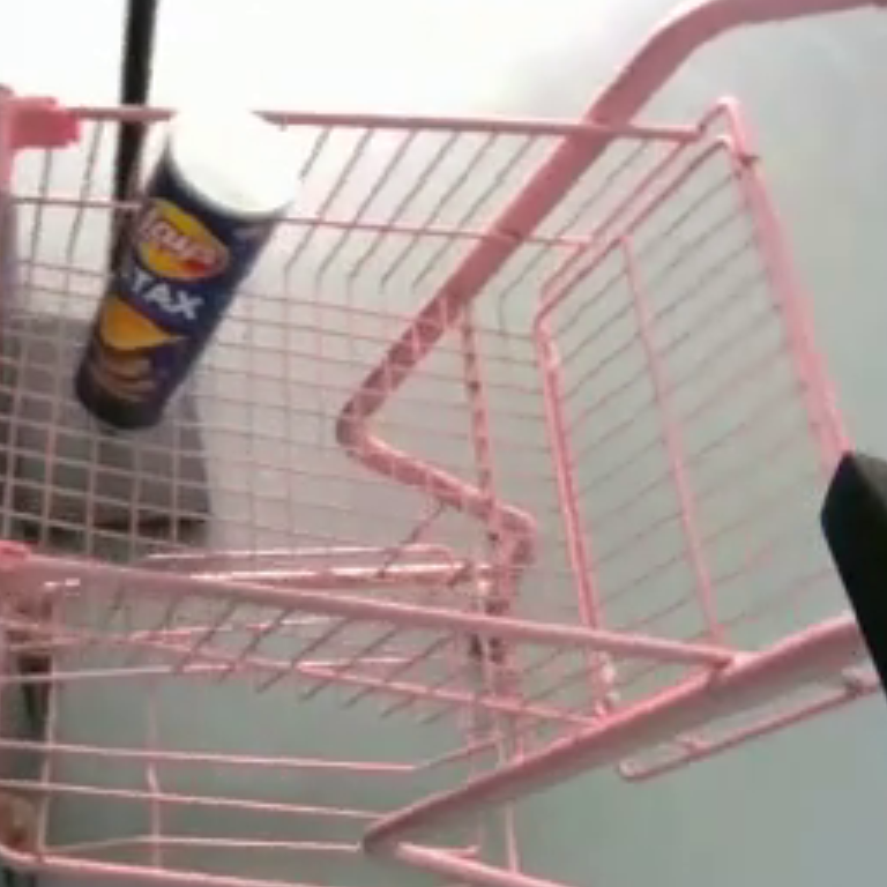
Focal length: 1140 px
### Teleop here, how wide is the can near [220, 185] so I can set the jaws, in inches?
2.4

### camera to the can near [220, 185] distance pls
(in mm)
538

